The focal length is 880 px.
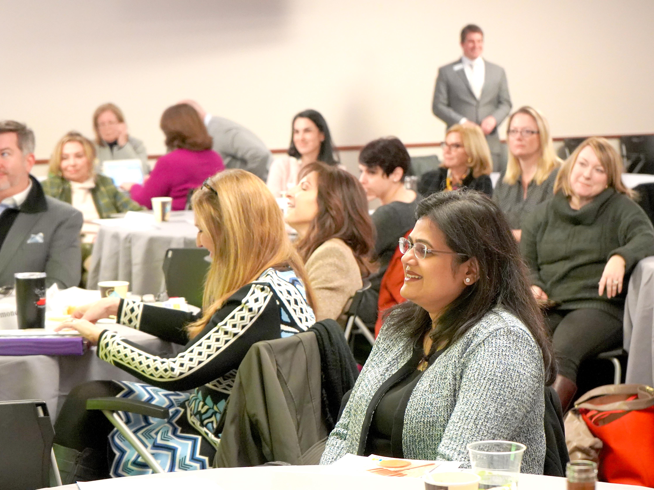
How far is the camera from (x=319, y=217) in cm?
351

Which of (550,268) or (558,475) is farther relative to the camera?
(550,268)

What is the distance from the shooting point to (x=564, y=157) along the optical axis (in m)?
10.0

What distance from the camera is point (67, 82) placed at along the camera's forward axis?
883 centimetres

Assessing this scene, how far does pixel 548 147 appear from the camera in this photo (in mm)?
5014

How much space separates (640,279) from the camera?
3.76 meters

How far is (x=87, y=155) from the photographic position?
572cm

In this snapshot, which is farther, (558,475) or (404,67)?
(404,67)

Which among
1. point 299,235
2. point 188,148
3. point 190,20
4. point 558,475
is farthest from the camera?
point 190,20

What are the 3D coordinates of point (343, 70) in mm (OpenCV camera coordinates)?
(188, -1942, 9795)

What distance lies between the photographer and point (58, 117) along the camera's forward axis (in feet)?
28.9

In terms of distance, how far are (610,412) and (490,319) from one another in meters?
1.75

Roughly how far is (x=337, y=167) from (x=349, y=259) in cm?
44

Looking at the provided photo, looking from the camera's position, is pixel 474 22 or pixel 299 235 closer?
pixel 299 235

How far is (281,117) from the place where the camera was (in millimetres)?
9625

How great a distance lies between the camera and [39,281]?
2.59 m

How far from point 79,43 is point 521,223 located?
566 centimetres

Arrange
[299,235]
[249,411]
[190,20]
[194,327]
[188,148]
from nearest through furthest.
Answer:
[249,411]
[194,327]
[299,235]
[188,148]
[190,20]

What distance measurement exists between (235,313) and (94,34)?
23.9 feet

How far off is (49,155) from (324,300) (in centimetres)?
604

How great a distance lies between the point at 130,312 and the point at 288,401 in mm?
743

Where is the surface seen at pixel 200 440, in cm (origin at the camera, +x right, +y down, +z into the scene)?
(-34, 53, 239)

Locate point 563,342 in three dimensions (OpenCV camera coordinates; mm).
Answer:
(993, 410, 3672)
